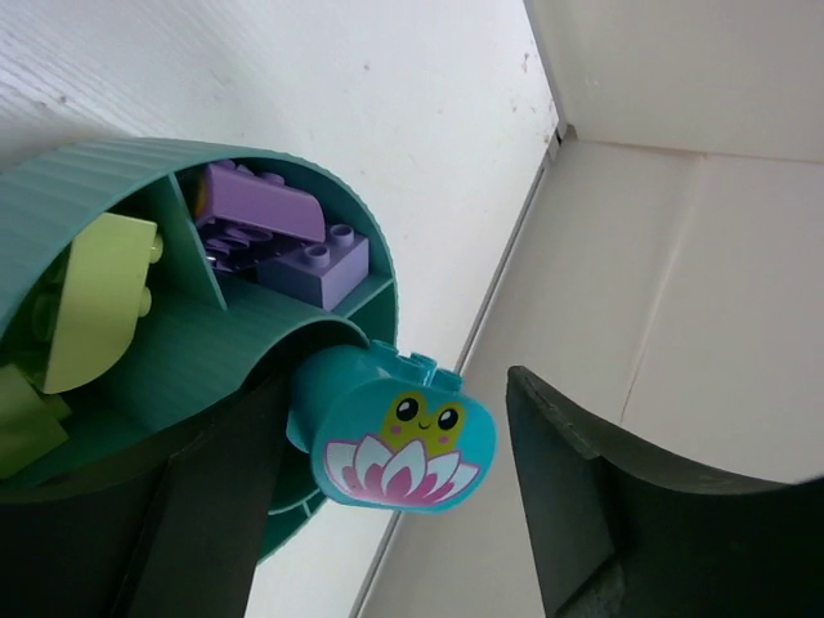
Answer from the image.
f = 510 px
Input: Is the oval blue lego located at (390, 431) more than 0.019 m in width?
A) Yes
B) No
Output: A
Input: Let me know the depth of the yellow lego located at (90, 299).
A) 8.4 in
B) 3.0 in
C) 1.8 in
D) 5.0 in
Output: D
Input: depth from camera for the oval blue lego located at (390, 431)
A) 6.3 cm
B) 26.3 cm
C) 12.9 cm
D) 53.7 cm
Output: C
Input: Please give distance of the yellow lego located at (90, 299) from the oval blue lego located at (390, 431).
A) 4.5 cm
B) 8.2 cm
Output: B
